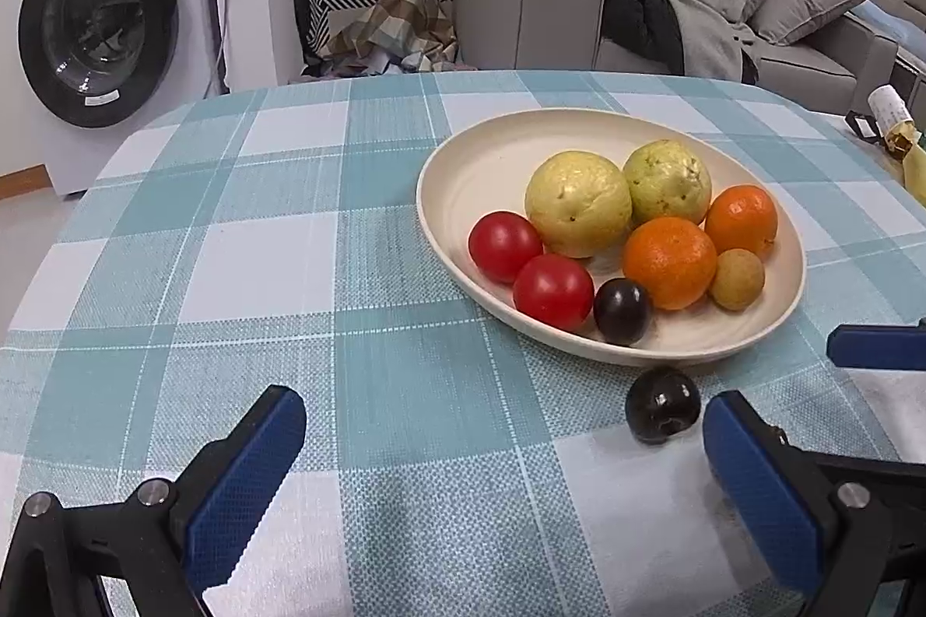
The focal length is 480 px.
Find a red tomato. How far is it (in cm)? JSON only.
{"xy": [506, 240], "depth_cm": 19.4}
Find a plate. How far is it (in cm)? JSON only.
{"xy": [479, 170], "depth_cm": 26.8}
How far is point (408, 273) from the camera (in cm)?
21.6
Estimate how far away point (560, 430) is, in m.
0.161
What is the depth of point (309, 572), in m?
0.113
